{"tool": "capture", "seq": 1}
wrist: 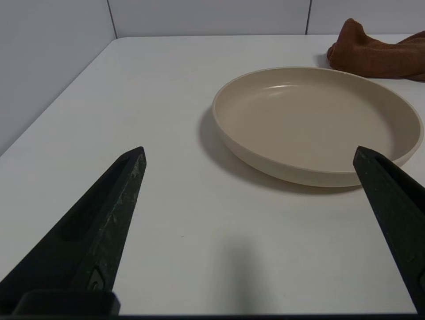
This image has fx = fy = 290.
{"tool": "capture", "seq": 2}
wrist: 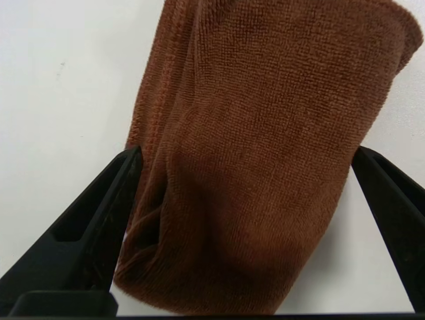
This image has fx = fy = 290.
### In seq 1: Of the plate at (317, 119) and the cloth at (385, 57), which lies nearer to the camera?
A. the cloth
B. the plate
B. the plate

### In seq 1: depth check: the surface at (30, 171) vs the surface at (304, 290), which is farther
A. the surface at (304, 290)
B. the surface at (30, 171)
B. the surface at (30, 171)

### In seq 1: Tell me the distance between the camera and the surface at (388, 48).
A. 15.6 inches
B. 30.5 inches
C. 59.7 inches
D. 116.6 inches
A. 15.6 inches

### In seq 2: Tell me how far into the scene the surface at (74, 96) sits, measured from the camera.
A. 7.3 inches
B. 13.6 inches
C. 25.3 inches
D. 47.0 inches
A. 7.3 inches

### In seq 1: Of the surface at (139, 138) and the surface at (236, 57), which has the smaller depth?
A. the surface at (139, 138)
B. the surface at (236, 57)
A. the surface at (139, 138)

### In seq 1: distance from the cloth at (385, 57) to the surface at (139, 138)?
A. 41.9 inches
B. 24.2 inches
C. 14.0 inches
C. 14.0 inches

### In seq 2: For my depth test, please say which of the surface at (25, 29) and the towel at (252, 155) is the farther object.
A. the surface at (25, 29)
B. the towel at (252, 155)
A. the surface at (25, 29)

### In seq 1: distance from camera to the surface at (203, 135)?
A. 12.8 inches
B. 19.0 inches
A. 12.8 inches

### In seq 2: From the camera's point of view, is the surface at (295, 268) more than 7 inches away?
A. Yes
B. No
B. No

